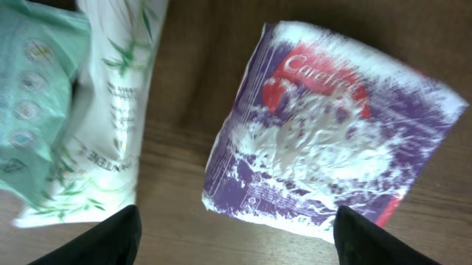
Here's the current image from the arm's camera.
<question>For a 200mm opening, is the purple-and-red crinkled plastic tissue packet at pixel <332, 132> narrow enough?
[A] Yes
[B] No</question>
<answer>[A]</answer>
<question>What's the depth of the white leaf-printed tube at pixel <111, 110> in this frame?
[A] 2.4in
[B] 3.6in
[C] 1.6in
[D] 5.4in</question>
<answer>[D]</answer>
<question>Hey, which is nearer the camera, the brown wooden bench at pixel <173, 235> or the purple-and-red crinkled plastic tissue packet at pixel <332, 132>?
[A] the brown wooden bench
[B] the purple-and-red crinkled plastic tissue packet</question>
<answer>[B]</answer>
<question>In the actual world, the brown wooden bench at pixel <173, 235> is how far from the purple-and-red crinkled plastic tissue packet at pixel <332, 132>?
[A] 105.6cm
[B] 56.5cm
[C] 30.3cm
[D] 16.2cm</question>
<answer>[D]</answer>
